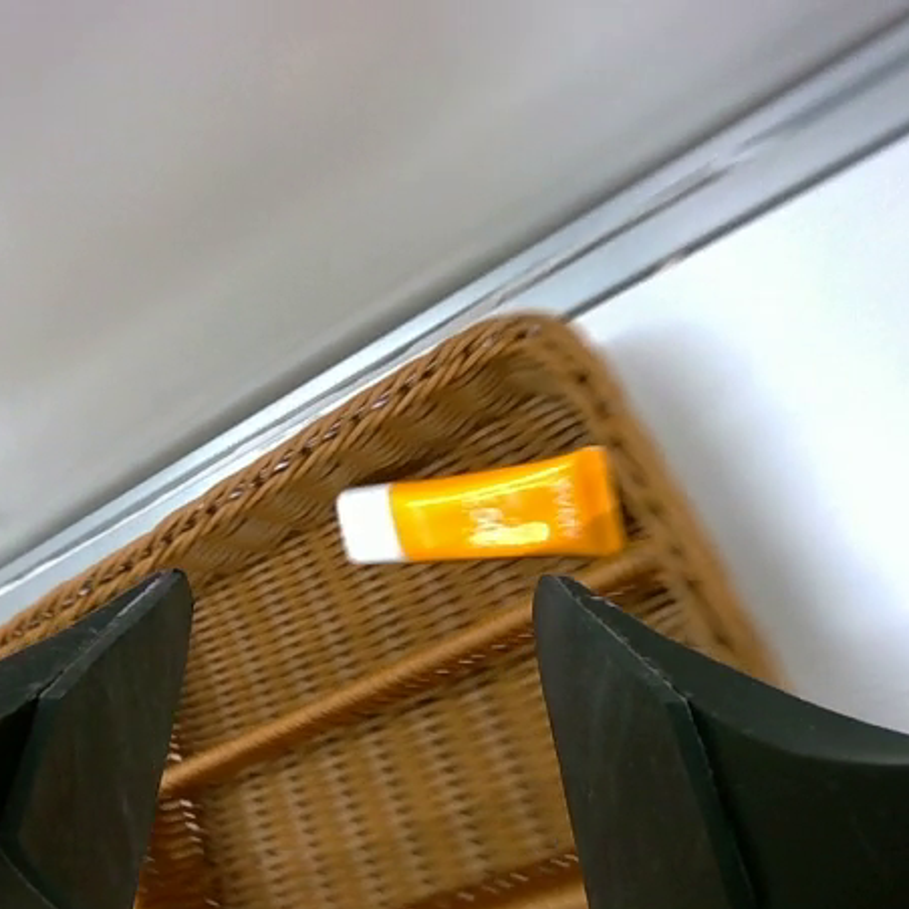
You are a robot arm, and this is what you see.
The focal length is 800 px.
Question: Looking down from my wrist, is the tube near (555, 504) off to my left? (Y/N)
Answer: N

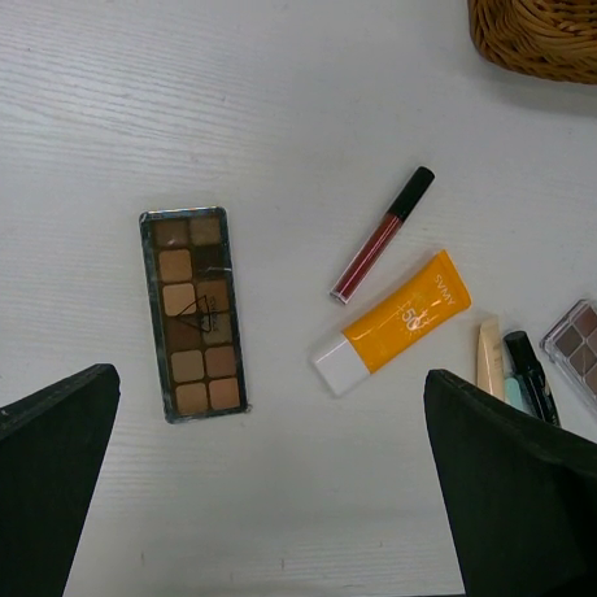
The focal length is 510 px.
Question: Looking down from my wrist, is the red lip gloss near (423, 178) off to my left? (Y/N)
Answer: N

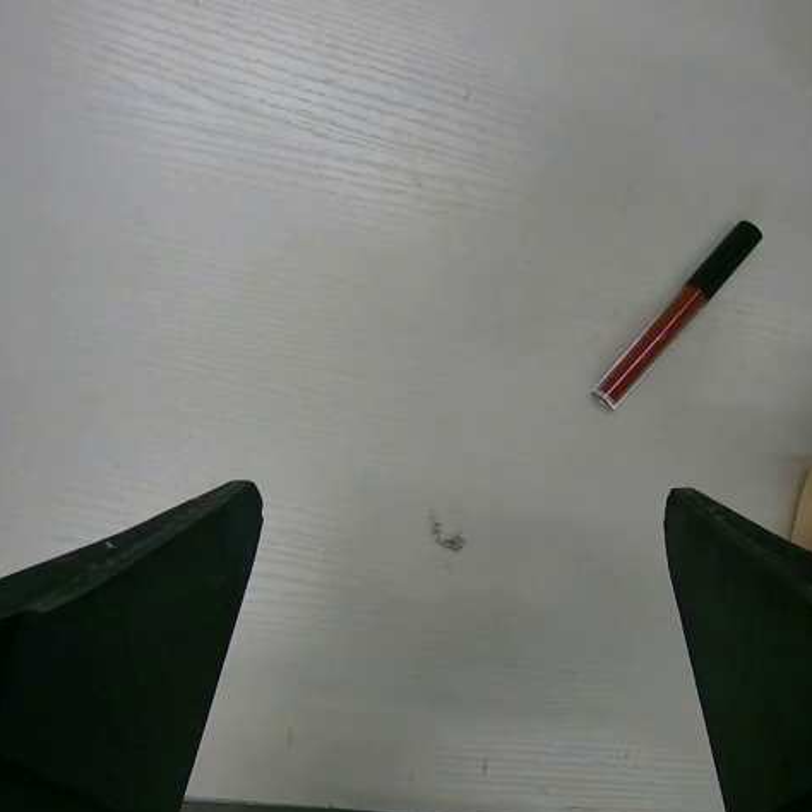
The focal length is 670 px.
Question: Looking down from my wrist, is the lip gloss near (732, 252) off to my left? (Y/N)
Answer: N

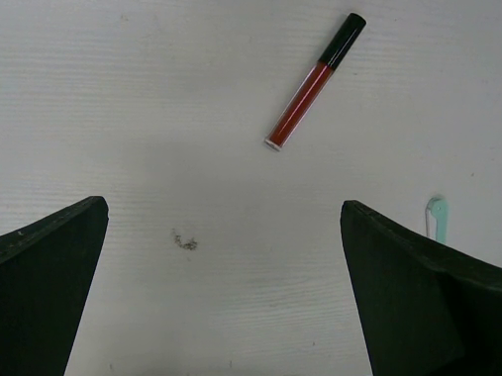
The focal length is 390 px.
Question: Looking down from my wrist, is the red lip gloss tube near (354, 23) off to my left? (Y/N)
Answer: N

